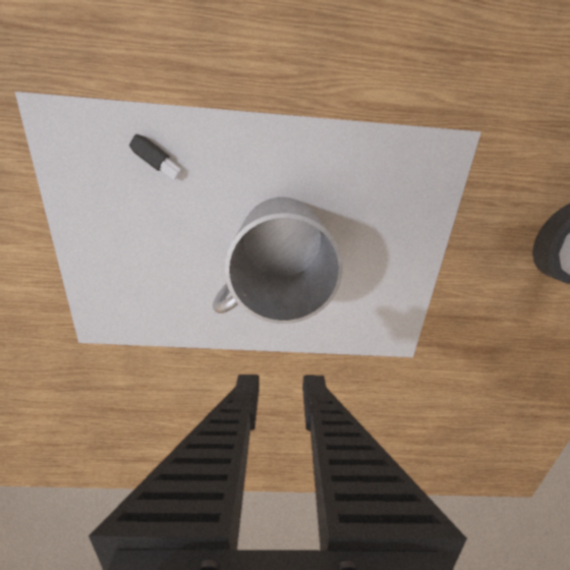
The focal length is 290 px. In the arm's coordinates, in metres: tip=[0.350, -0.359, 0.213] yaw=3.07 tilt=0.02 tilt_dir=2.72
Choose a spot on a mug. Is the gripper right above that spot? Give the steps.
Mug: at (281, 264)
Where the gripper would land: (279, 265)
Offset right in the picture ~ 0.003 m
Offset up in the picture ~ 0.001 m
Picture right, in the arm's axes = (cos(yaw), sin(yaw)) = (cos(3.07), sin(3.07)) = (-0.997, 0.072)
Picture up, in the arm's axes = (-sin(yaw), cos(yaw)) = (-0.072, -0.997)
Move = offset right * picture right + offset up * picture up = 0.003 * (-0.997, 0.072) + 0.001 * (-0.072, -0.997) = (-0.003, -0.001) m
Target = tip + move = (0.350, -0.359) + (-0.003, -0.001) = (0.347, -0.360) m
Length of the move = sqrt((-0.003)**2 + (-0.001)**2) = 0.003 m
Lined up (within 0.02 m)? 0.003 < 0.02, so yes
